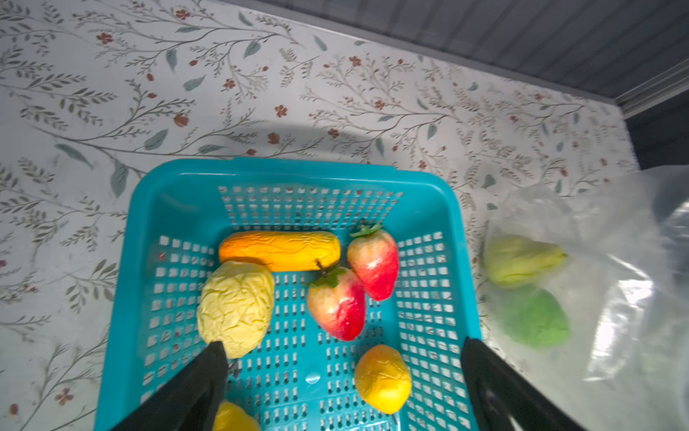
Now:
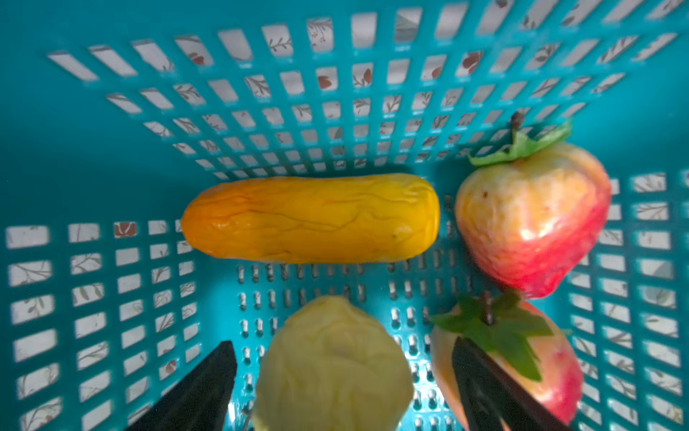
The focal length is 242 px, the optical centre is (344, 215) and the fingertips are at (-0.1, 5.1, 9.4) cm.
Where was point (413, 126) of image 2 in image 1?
[329, 215]
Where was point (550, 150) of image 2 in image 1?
[376, 232]
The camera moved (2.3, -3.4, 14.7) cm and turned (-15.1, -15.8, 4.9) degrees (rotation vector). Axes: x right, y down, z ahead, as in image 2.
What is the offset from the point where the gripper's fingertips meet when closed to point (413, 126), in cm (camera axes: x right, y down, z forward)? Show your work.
In image 1: (329, 215)
Lens distortion: small, but non-square pixels can throw off triangulation
Estimated depth ≈ 10.1 cm
Right of the camera ≈ 2.9 cm
Down from the camera ≈ -3.5 cm
Offset = (right, down, depth) - fingertips = (2.9, -3.5, 10.1) - (-0.1, 5.1, 9.4) = (3.0, -8.6, 0.7) cm
Between the fingers? no
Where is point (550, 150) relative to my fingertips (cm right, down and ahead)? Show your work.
In image 1: (376, 232)
Lens distortion: small
With the camera's turn undone = (376, 232) rotated by (15.1, 15.8, -4.9) degrees = (449, 160)
Shift in x = 449 - 550 = -101 px
Pixels from centre = 449 - 344 = 105 px
Depth = (focal length * move right - pixels from centre * move ahead) / shift = (242 * 2.3 - 105 * 14.7) / (-101) = (556.6 - 1543.5) / (-101) = -986.9 / (-101) = 9.8 cm
Right of the camera = (x - centre x) * depth / focal length = (550 - 344) * 9.8 / 242 = 8.3 cm
Down from the camera = (y - centre y) * depth / focal length = (150 - 215) * 9.8 / 242 = -2.6 cm
Offset = (right, down, depth) - fingertips = (8.3, -2.6, 9.8) - (-0.1, 5.1, 9.4) = (8.4, -7.7, 0.4) cm
Between the fingers? no
